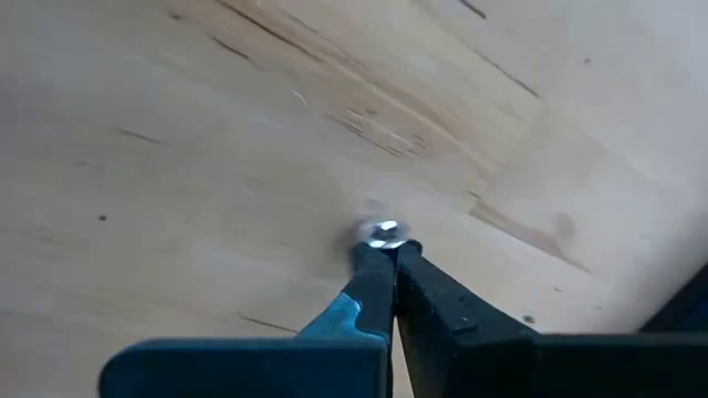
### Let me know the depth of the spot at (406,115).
10.6 centimetres

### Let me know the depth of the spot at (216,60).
8.9 centimetres

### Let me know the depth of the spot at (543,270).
14.9 centimetres

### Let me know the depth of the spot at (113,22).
8.1 centimetres

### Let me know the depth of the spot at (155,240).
10.7 centimetres

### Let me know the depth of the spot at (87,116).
8.9 centimetres

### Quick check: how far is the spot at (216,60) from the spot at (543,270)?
14.2 centimetres

